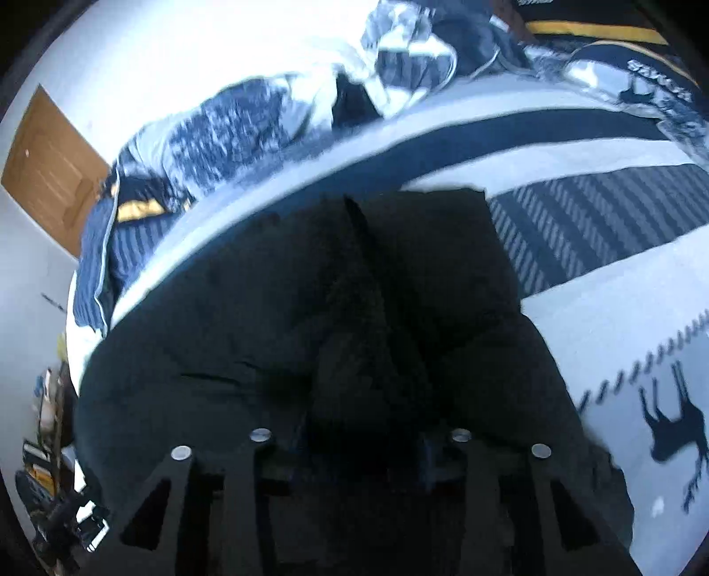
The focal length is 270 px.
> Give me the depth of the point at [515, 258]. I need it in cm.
The camera is 16.4 centimeters from the point at [515, 258].
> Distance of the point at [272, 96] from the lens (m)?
0.382 meters, roughly.
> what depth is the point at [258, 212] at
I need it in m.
It's 0.349 meters away.
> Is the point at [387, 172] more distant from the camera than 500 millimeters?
nope
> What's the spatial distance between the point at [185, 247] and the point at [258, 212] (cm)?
approx 21.1 centimeters
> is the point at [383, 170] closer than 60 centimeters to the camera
yep
